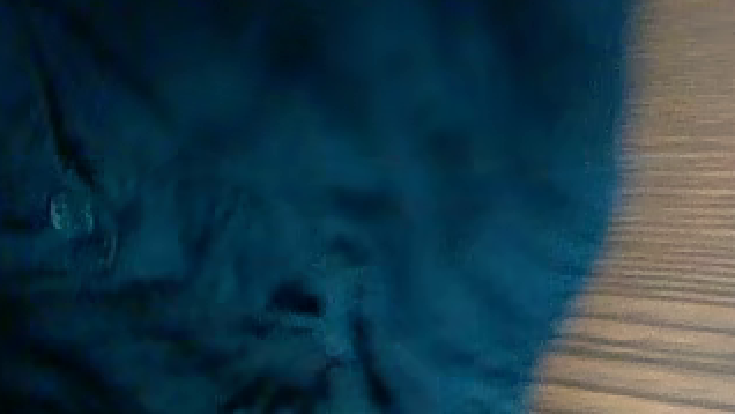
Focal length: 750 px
Would you say the spot at <236, 373> or the spot at <611, 320> is farther from the camera? spot at <236, 373>
Would you say the spot at <641, 237> or the spot at <234, 318> is farther from the camera? spot at <234, 318>
Would you say the spot at <641, 144> or the spot at <315, 38> is farther from the camera? spot at <315, 38>
what is distance of the spot at <500, 49> to the camera
Answer in centimetres. Number only. 19.6
What's the spatial distance between the spot at <236, 373> and the spot at <500, 49> in centimetres? Number only. 13.1
Next, the distance between the spot at <641, 144> and the spot at <641, 237>. Answer in centimetres. Number only. 2.4
The spot at <234, 318> is how far from the spot at <315, 38> in centimetres? Number only. 9.0
